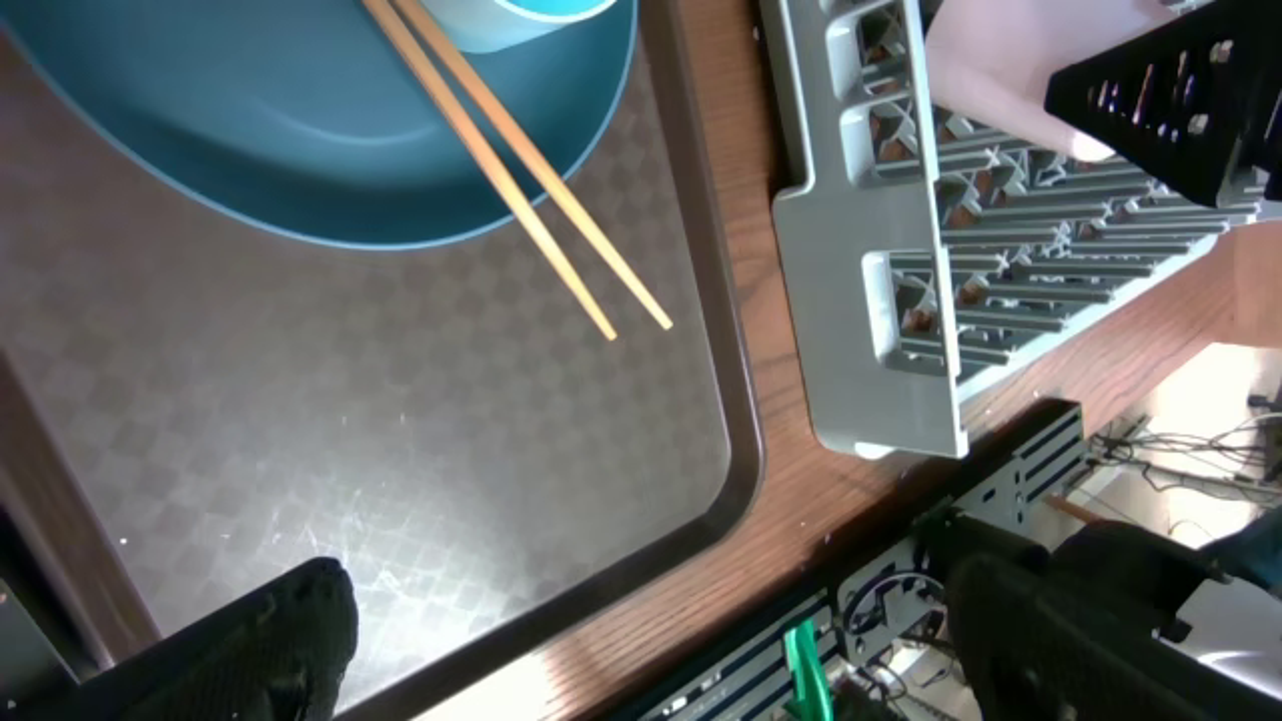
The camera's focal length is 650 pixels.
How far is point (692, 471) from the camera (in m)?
0.364
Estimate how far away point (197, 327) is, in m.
0.239
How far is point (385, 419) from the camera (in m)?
0.278
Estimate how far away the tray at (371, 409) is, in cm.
26.7
